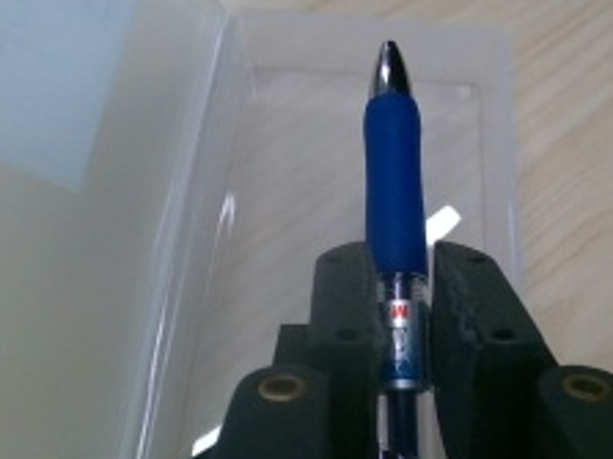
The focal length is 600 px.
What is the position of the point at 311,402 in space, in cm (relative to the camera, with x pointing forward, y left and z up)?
(6.8, -0.1, -2.0)

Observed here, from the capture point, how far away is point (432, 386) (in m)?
0.091

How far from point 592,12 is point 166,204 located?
0.466 ft

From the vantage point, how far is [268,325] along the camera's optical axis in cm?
13.8

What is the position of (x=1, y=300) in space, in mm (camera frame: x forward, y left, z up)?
(137, 68, -16)

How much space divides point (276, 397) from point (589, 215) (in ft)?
0.373

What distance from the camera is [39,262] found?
143 mm

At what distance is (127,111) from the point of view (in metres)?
0.164

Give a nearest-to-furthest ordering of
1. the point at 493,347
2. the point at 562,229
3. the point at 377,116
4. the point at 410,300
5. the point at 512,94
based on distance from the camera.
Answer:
1. the point at 493,347
2. the point at 410,300
3. the point at 377,116
4. the point at 562,229
5. the point at 512,94

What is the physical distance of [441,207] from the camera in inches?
5.99

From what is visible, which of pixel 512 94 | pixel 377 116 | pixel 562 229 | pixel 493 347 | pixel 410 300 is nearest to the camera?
pixel 493 347

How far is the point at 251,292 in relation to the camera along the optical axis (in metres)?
0.142

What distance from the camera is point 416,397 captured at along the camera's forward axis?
89mm

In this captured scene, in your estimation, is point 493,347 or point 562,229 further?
point 562,229

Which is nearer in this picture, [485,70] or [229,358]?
[229,358]

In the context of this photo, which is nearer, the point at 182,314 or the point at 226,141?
the point at 182,314

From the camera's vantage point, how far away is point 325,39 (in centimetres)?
17.9

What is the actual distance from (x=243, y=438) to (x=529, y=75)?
147 mm

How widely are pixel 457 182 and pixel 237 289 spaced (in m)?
0.063

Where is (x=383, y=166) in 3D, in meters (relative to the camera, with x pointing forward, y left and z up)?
(0.115, -0.015, 0.012)

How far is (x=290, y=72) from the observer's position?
17.3 centimetres

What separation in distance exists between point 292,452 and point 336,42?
5.59 inches

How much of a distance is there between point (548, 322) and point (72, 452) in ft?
0.360
